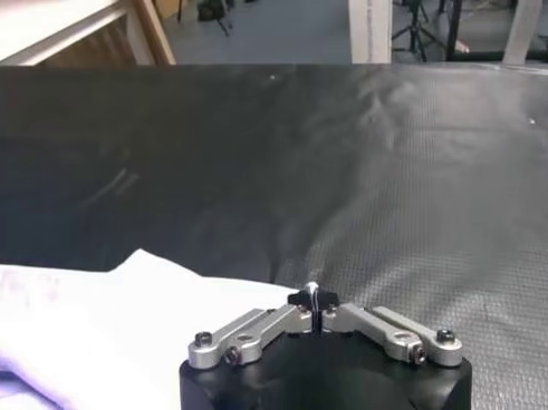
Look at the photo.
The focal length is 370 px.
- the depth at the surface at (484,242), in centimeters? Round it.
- 24 centimeters
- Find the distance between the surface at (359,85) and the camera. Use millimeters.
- 416 millimeters
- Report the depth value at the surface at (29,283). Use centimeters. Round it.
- 28 centimeters
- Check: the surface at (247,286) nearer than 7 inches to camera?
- no
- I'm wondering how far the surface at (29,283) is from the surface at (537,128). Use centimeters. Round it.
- 43 centimeters
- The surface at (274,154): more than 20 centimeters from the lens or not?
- yes
